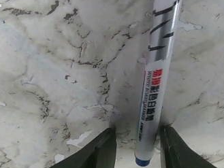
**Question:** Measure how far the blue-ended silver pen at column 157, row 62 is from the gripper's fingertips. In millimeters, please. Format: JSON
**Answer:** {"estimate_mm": 50}

